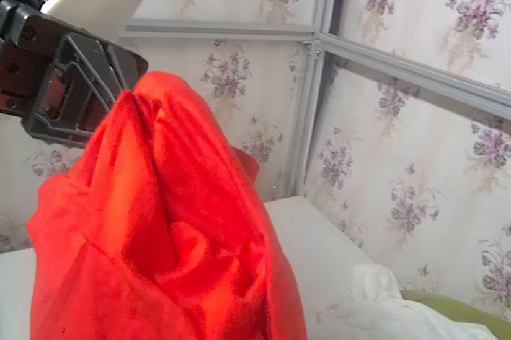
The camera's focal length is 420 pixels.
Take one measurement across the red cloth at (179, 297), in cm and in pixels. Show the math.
Actual size ≈ 11.2 cm
Edge pixels: (33, 297), (299, 297)
Size in pixels = 299 − 33 = 266 px
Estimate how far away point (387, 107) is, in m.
0.897
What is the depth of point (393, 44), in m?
0.876
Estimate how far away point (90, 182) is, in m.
0.194
